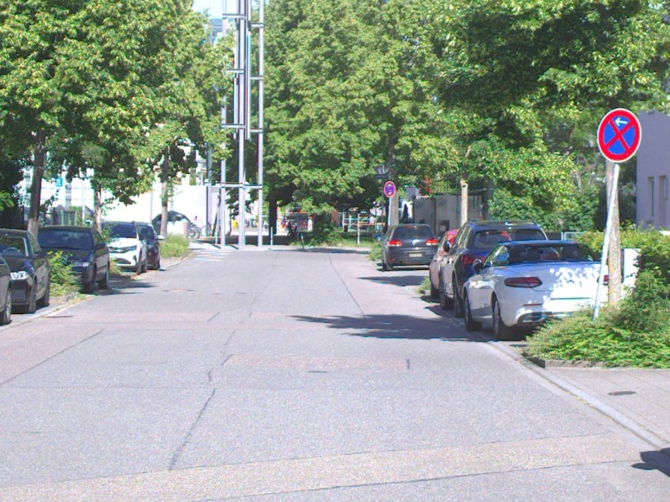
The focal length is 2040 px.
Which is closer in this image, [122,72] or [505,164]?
[122,72]

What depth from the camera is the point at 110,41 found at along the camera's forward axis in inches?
1563

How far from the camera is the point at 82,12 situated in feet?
128

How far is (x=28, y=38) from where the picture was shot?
38.6m

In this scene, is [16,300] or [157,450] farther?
[16,300]

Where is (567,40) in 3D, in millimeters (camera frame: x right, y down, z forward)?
(2697, -2419, 23677)

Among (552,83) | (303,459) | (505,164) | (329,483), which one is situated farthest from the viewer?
(505,164)

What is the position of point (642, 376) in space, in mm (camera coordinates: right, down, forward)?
(3223, 1308, 21360)

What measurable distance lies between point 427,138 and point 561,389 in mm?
57724

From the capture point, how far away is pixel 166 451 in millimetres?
14306

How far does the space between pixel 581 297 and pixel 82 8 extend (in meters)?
15.0

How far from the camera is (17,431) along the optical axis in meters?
15.6

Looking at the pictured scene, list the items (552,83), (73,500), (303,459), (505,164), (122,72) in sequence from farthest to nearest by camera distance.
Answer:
1. (505,164)
2. (122,72)
3. (552,83)
4. (303,459)
5. (73,500)

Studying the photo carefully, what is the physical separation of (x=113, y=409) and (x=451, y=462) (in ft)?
15.1

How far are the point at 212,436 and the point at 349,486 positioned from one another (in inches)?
123

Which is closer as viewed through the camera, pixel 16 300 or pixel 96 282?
pixel 16 300

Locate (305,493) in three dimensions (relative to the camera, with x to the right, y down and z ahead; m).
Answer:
(-0.17, 1.39, 11.82)

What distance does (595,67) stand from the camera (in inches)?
936

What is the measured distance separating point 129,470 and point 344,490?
168 cm

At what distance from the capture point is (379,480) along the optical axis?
12.6 m

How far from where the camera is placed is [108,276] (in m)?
44.6

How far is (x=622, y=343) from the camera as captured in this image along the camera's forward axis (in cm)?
2243

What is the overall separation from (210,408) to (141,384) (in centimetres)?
288
